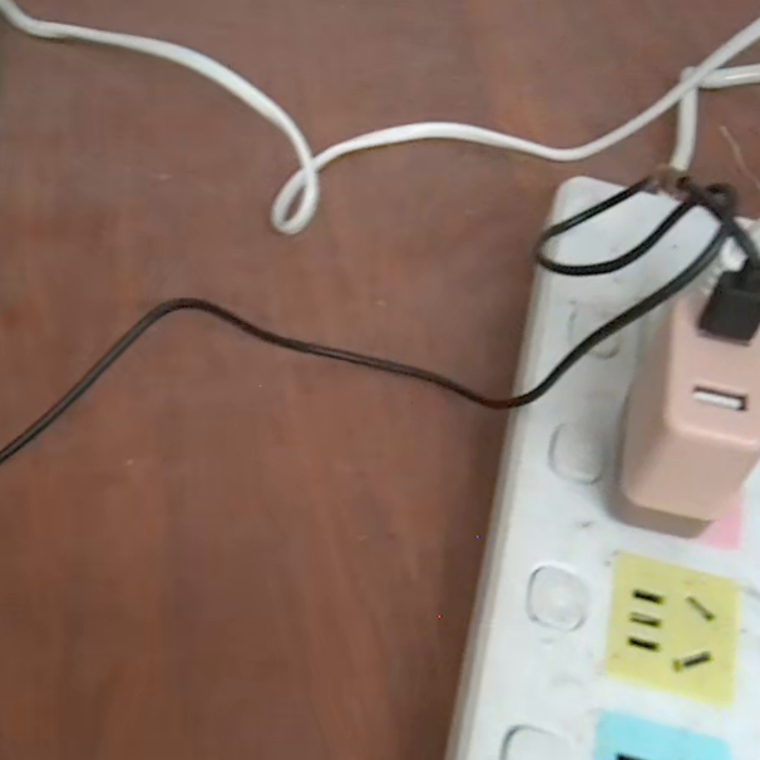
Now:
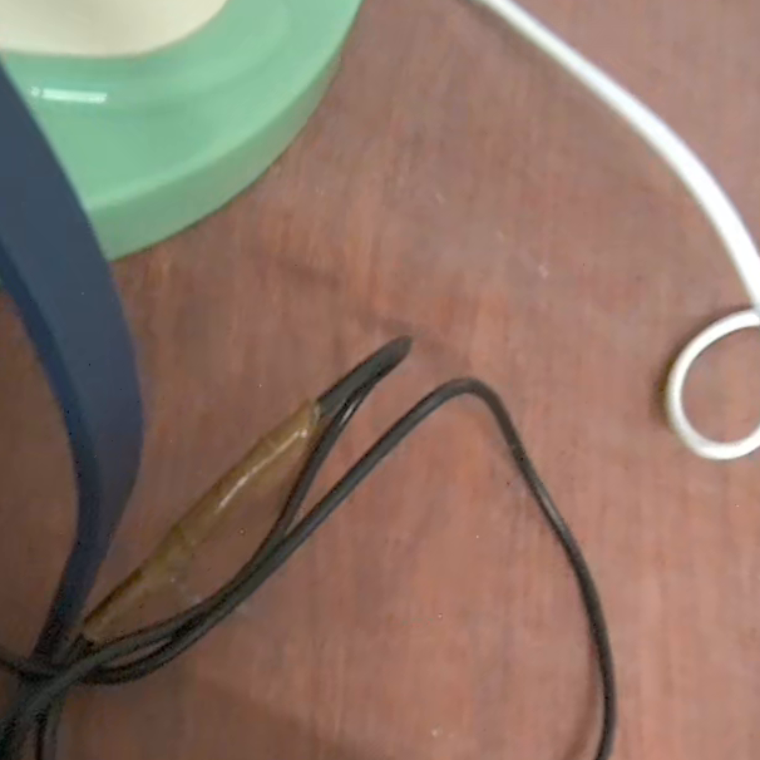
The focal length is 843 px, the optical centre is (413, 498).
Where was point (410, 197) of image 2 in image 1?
[56, 170]
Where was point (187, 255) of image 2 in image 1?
out of view
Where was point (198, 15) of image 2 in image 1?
out of view
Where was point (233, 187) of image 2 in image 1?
out of view
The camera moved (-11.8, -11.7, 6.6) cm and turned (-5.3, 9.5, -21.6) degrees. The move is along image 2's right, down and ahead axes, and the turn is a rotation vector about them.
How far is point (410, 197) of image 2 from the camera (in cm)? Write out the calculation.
Same point in image 1: (56, 170)
Lens distortion: small, but non-square pixels can throw off triangulation
Depth by eye ≈ 19.9 cm
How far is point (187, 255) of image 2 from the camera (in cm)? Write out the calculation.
Same point in image 1: out of view, so can't triangulate
Depth by eye ≈ 17.4 cm
